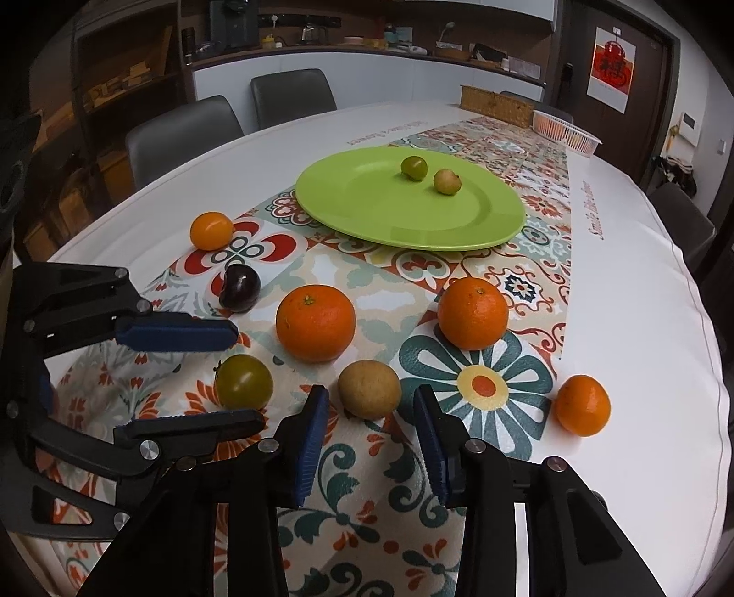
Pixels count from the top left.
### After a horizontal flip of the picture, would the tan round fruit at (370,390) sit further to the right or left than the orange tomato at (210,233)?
left

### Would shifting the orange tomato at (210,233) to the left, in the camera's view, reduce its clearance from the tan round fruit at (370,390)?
no

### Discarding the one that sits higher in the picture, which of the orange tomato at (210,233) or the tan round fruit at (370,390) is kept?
the tan round fruit

